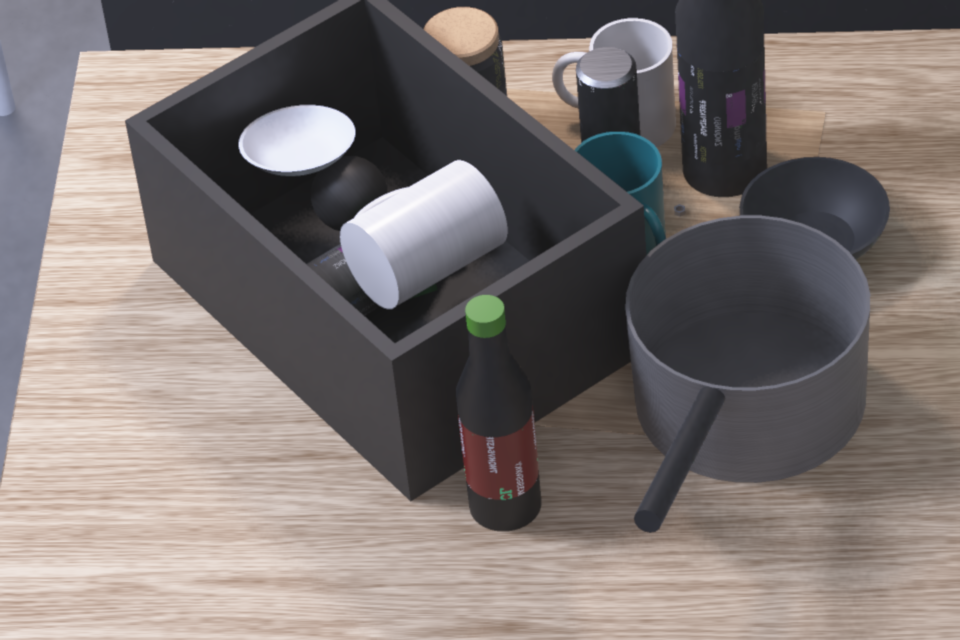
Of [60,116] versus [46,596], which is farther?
[60,116]

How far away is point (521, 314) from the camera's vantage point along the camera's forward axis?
2.860m

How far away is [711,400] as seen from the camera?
110.29 inches

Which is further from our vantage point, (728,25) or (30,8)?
(30,8)

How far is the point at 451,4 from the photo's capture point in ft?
11.406

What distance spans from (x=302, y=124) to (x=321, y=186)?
0.264 ft

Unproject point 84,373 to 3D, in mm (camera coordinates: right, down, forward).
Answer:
(-341, 46, 3037)

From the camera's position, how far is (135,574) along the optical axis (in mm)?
2874

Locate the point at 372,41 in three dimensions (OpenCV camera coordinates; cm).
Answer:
(-9.5, -24.7, 312.5)

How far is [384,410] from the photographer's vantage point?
2851 mm

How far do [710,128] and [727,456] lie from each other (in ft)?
1.123

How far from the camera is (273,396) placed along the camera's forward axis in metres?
3.002

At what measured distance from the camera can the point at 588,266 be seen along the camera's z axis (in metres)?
2.882

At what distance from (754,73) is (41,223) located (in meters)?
1.456

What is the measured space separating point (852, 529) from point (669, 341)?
0.258 m

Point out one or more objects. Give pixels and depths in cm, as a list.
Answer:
- bowl (822, 199): 310.1 cm
- ball (346, 190): 301.6 cm

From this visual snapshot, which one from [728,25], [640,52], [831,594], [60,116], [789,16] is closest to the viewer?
[831,594]

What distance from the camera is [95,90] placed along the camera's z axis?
3292 mm
